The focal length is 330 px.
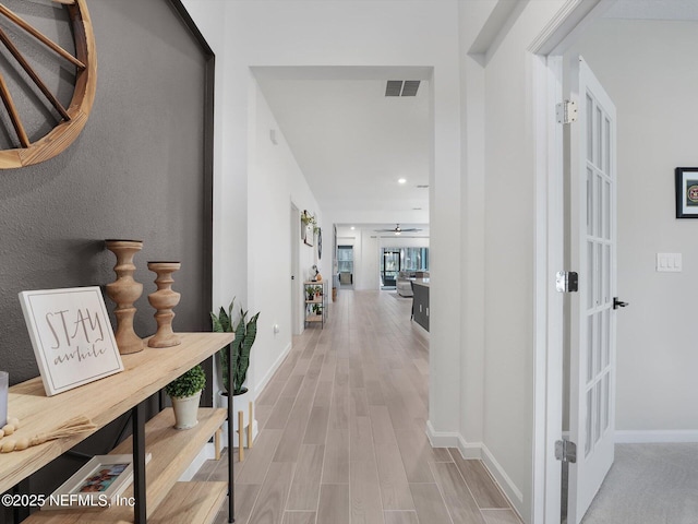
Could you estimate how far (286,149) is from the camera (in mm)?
4203

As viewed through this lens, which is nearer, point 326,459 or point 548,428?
point 548,428

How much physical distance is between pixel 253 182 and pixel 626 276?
97.8 inches

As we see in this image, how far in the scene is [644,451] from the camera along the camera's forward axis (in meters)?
2.00

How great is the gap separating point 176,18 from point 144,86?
1.76 feet

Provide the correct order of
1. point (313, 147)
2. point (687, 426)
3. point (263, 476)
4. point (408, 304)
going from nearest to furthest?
point (263, 476)
point (687, 426)
point (313, 147)
point (408, 304)

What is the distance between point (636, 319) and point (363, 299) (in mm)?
8398

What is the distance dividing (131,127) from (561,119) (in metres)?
1.73

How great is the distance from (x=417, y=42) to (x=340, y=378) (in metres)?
2.83

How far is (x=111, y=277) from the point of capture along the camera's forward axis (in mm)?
1150

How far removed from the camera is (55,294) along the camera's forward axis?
76cm

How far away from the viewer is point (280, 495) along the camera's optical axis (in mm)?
1585

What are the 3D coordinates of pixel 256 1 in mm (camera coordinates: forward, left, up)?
(2045, 575, 1622)

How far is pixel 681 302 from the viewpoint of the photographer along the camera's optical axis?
208cm

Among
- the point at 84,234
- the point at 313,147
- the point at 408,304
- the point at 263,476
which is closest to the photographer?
the point at 84,234

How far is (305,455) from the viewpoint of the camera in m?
1.90

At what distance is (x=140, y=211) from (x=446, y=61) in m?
1.92

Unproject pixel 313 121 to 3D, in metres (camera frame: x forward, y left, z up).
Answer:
(3.67, 0.40, 1.57)

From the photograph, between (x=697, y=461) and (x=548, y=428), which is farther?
(x=697, y=461)

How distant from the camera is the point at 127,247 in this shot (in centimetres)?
101

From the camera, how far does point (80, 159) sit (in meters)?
1.02

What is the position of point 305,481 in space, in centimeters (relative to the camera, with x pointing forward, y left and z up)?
(168, 22, -112)

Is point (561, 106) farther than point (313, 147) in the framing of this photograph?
No
